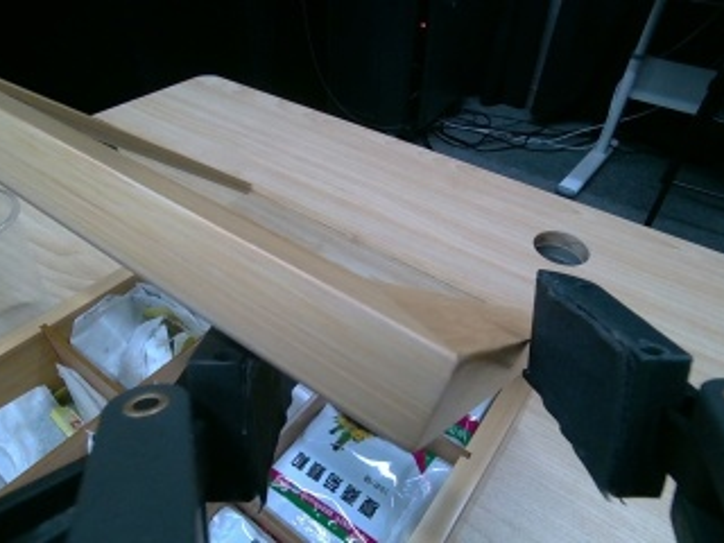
In camera coordinates, the point at (467, 121) has a depth of 2.2 meters.
The actual distance between the point at (351, 182) and the point at (428, 487) is close to 0.4 meters.
The point at (338, 50) lies at roughly 1.8 meters from the camera.
The camera's distance to the point at (428, 487) comes out to 0.2 meters.
The estimated depth of the point at (575, 57) from the camera is 2.0 meters.
Of the two, the point at (59, 326) and the point at (532, 35), the farther is the point at (532, 35).
